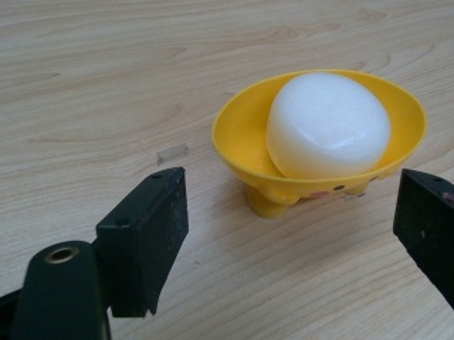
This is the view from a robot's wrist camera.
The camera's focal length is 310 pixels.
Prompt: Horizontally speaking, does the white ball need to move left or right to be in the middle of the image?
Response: left

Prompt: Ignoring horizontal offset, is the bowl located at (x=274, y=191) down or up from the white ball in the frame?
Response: down

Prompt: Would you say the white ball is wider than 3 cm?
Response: yep

